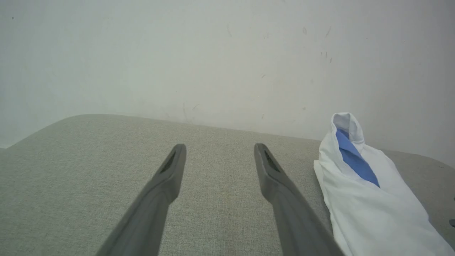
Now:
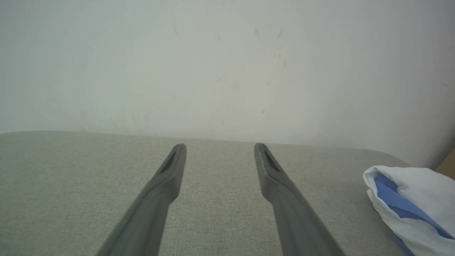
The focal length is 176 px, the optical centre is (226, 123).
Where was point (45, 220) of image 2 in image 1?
[132, 179]
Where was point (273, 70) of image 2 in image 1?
[318, 68]
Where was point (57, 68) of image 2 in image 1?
[125, 62]
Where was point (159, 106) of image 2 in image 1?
[206, 99]
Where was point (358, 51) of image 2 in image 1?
[409, 51]
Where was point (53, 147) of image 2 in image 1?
[125, 127]
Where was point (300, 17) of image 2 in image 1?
[350, 16]
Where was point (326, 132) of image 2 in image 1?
[368, 134]
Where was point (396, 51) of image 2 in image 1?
[452, 52]
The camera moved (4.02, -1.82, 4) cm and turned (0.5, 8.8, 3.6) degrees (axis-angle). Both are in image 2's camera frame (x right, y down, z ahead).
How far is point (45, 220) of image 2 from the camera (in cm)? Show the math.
Match in image 1: (132, 179)
Lens distortion: too large to triangulate
Depth by eye ≈ 19.1 cm
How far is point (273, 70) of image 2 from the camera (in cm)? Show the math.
Match in image 1: (318, 68)
Lens distortion: small
With the camera's turn undone = (318, 68) rotated by (-0.5, -8.8, -3.6) degrees = (282, 69)
Parallax in x = 282 - 273 = 9 px, too small to triangulate
Depth by eye ≈ 49.7 cm
